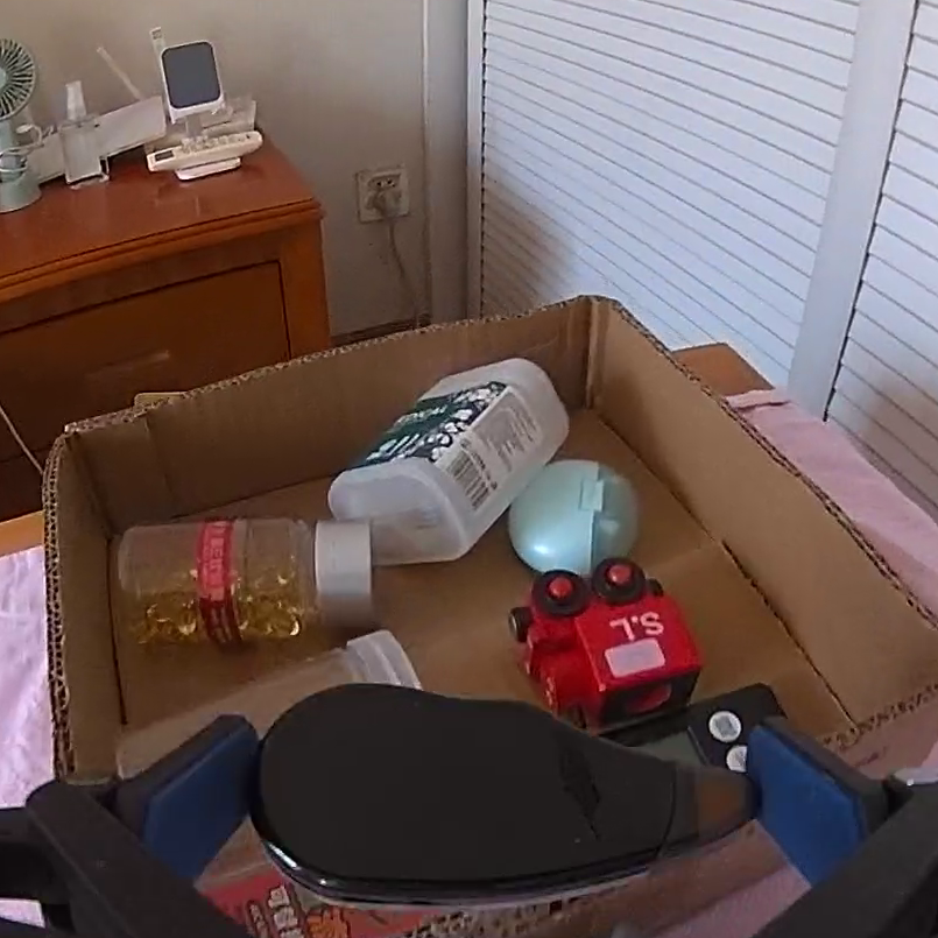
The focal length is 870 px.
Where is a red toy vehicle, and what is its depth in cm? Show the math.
Location: (608, 653)
Endpoints: (524, 664), (683, 620)
Size in pixels = √((683 − 524)² + (664 − 620)²) = 165 px
True size ≈ 5.4 cm
Distance from the camera = focal length × true size / size in pixels = 870 × 5.4 / 165 = 28.5 cm
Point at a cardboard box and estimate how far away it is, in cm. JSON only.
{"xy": [783, 594], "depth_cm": 31.1}
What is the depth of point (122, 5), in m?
0.905
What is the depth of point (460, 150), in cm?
124.9
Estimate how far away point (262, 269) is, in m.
0.847
